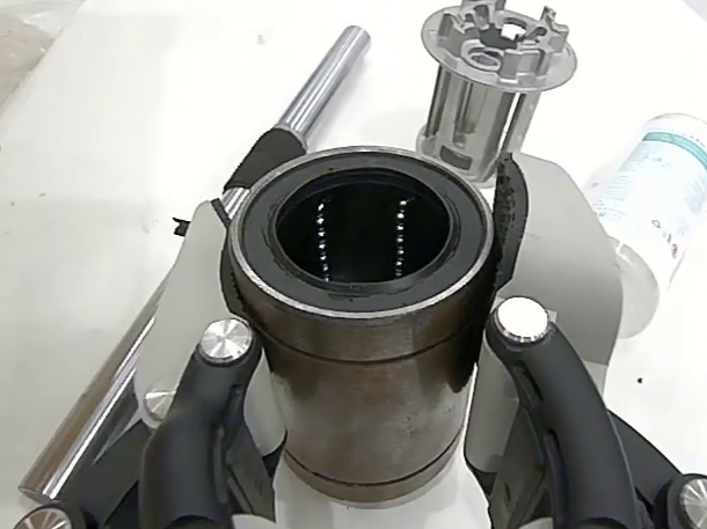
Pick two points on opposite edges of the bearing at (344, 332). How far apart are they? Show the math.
Physical size ≈ 7.6 cm
Edge pixels: (310, 486), (387, 148)
Size in pixels = sqrt((387 - 310)^2 + (486 - 148)^2) = 347 px
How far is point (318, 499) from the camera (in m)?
0.134
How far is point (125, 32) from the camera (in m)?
0.266
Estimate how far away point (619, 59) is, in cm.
32.0
